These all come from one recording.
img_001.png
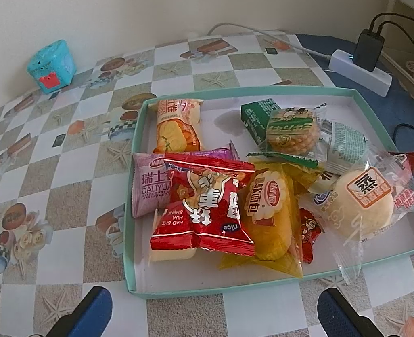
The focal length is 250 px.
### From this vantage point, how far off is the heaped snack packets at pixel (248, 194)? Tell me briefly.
Estimated at 19.4 centimeters.

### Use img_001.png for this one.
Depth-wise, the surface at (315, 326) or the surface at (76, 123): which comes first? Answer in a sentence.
I'd say the surface at (315, 326).

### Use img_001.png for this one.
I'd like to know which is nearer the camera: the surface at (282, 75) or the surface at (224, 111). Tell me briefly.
The surface at (224, 111).

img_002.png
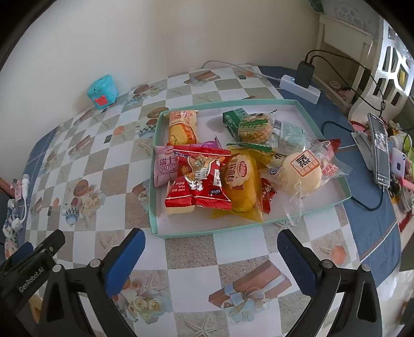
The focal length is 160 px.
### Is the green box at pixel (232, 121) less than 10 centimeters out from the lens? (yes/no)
No

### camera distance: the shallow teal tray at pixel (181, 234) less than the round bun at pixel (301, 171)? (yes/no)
No

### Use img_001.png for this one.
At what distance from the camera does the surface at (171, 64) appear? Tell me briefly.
Around 41.8 centimeters.

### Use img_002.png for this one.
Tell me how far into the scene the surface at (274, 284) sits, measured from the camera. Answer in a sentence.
I'd estimate 15.7 centimeters.

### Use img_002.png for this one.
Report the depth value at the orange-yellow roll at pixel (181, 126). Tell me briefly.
24.0 centimeters or so.

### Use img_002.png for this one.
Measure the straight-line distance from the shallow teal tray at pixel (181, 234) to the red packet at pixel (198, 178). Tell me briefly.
Just about 7.6 centimeters.

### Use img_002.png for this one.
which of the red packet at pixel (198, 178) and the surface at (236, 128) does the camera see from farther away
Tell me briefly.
the surface at (236, 128)

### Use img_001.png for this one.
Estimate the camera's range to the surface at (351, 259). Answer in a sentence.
The surface at (351, 259) sits about 15.1 centimeters away.

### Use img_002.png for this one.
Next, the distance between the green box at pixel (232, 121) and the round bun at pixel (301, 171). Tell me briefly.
Roughly 15.1 centimeters.

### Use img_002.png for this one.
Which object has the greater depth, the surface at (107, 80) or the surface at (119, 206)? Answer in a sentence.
My answer is the surface at (107, 80).

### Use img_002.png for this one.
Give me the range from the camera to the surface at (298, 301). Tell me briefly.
13.9 centimeters, roughly.

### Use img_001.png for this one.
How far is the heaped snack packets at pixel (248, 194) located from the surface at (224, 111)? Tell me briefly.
Looks like 15.5 centimeters.

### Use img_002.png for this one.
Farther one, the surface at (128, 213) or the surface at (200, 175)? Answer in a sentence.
The surface at (128, 213), it's more distant.

